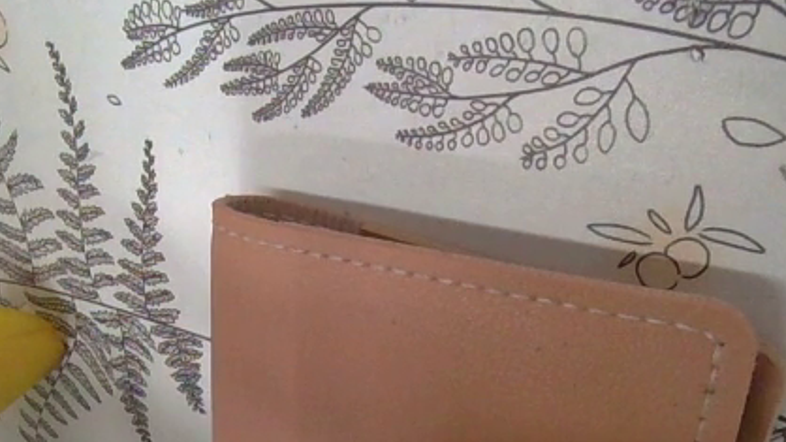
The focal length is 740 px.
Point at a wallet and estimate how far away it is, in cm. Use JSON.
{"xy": [553, 426], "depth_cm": 8.6}
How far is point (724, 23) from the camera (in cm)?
7.8
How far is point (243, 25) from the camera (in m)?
0.11
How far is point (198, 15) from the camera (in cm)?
11.3
